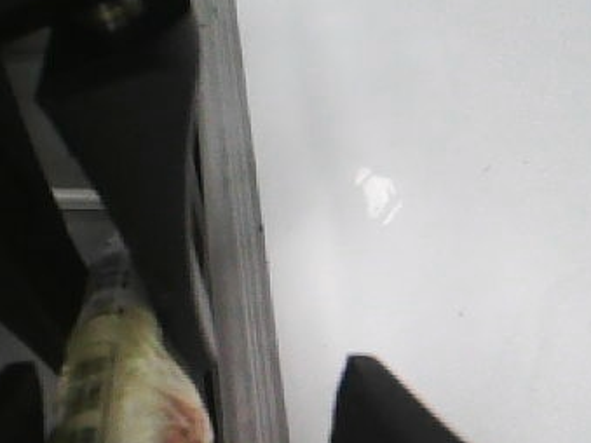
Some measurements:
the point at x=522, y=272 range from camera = 25.1 cm
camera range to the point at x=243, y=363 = 26.1 cm
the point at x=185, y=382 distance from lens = 13.2 cm
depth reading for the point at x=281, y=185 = 28.0 cm
